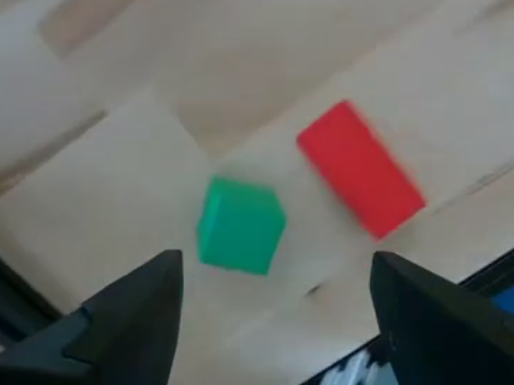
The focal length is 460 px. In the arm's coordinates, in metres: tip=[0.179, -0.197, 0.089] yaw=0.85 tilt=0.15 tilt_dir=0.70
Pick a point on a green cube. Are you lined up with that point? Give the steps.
Green cube: pixel (242, 223)
Going straight down, the gripper lands at: (230, 152)
Offset right in the picture ≈ 0.001 m
Offset up in the picture ≈ -0.026 m
Picture right, in the arm's axes = (cos(yaw), sin(yaw)) = (cos(0.85), sin(0.85)) = (0.660, 0.751)
Picture up, in the arm's axes = (-sin(yaw), cos(yaw)) = (-0.751, 0.660)
Move = offset right × picture right + offset up × picture up = 0.001 × (0.660, 0.751) + (-0.026) × (-0.751, 0.660) = (0.020, -0.016) m
New position = tip + move = (0.179, -0.197) + (0.020, -0.016) = (0.199, -0.213) m
Length of the move = √(0.020² + (-0.016)²) = 0.026 m
Lined up (within 0.02 m)? 0.026 ≥ 0.02, so no
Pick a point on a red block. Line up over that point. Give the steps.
Red block: pixel (367, 178)
Going straight down, the gripper lands at: (230, 152)
Offset right in the picture ≈ 0.060 m
Offset up in the picture ≈ -0.011 m
Picture right, in the arm's axes = (cos(yaw), sin(yaw)) = (cos(0.85), sin(0.85)) = (0.660, 0.751)
Picture up, in the arm's axes = (-sin(yaw), cos(yaw)) = (-0.751, 0.660)
Move = offset right × picture right + offset up × picture up = 0.060 × (0.660, 0.751) + (-0.011) × (-0.751, 0.660) = (0.048, 0.038) m
New position = tip + move = (0.179, -0.197) + (0.048, 0.038) = (0.227, -0.159) m
Length of the move = √(0.048² + 0.038²) = 0.061 m
Lined up already (within 0.02 m)? 0.061 ≥ 0.02, so no
